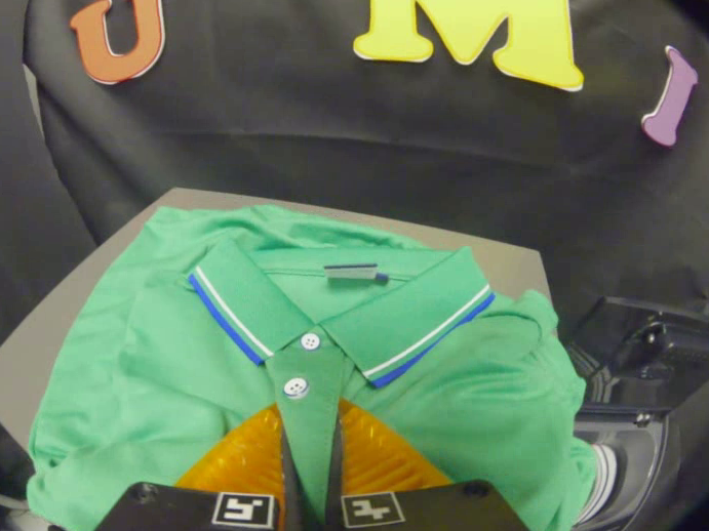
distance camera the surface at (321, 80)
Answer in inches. About 17.5 in
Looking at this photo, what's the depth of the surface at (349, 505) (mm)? About 63 mm
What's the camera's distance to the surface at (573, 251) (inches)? About 24.0 in
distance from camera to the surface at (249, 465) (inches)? About 3.4 in
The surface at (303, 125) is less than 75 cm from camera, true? Yes
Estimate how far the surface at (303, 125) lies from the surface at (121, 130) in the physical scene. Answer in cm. About 44.2 cm
